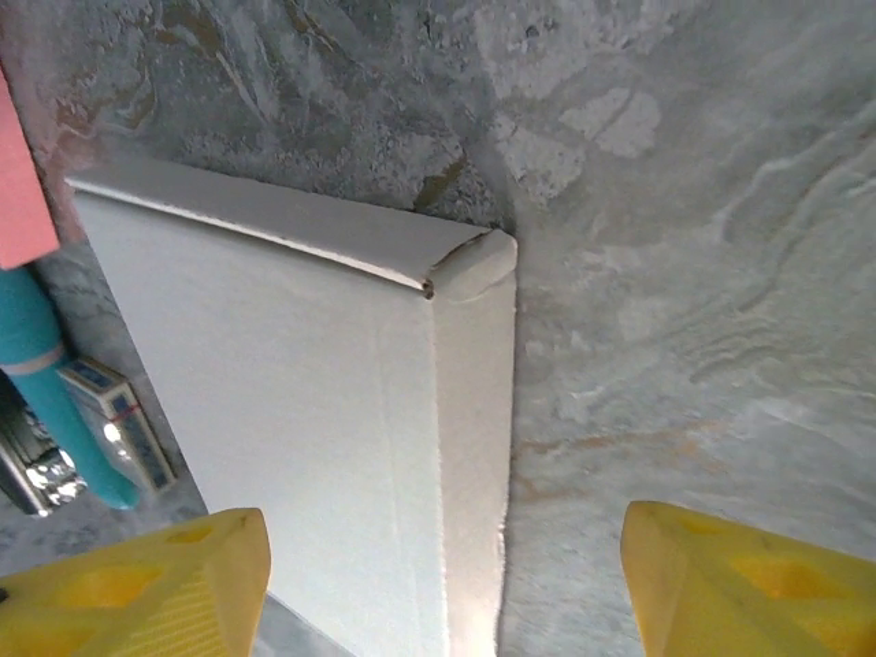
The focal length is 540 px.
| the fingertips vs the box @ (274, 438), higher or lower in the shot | lower |
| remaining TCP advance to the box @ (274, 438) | 63 mm |
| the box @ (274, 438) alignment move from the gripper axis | left 51 mm; down 27 mm |
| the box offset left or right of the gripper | left 51 mm |
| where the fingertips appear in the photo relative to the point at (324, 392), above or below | below |
